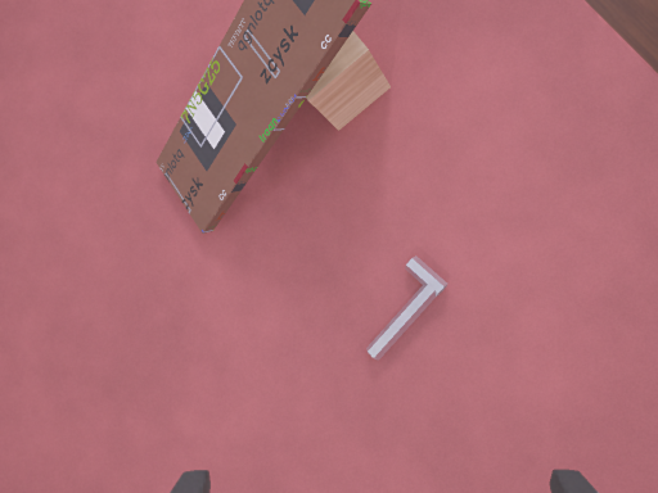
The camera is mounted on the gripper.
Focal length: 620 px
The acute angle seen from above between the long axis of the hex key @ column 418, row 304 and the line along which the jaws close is 47 deg.
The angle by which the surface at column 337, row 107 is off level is 90 deg.
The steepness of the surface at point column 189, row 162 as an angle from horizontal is 29 deg.
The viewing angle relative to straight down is 18 deg.
